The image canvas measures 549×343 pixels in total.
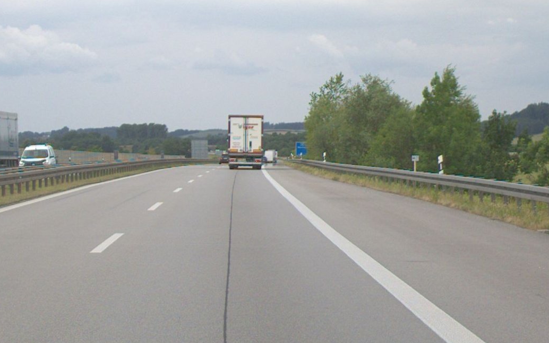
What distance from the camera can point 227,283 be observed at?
1958 cm

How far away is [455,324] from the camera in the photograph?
51.4 feet

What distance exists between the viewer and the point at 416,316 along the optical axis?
1632cm

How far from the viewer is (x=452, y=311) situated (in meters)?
16.8

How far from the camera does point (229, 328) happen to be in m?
15.0
